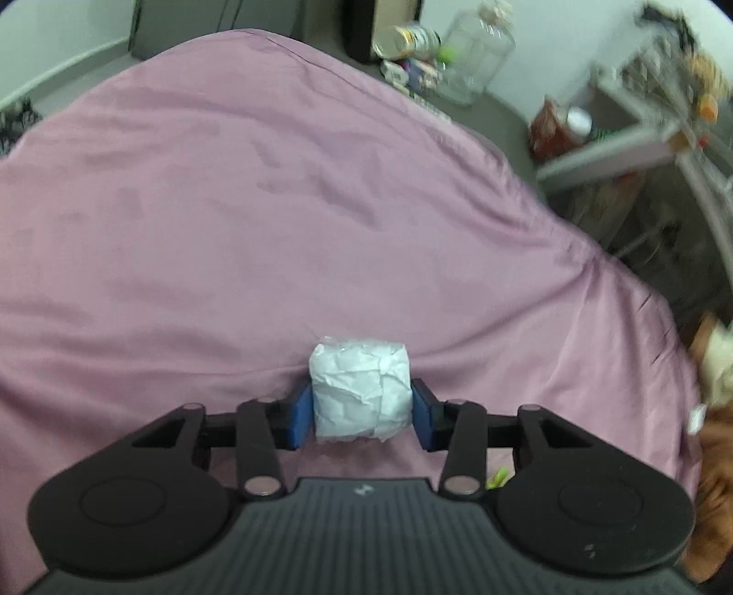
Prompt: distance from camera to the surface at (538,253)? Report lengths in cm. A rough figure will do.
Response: Close to 29cm.

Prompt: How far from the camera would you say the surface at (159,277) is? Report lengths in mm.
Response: 144mm or so.

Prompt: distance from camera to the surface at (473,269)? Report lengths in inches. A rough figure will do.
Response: Depth: 9in.

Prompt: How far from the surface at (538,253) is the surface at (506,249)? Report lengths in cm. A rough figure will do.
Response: My estimate is 5cm.

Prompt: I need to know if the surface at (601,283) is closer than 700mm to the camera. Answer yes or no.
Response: Yes

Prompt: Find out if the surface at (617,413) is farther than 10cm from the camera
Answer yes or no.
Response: Yes

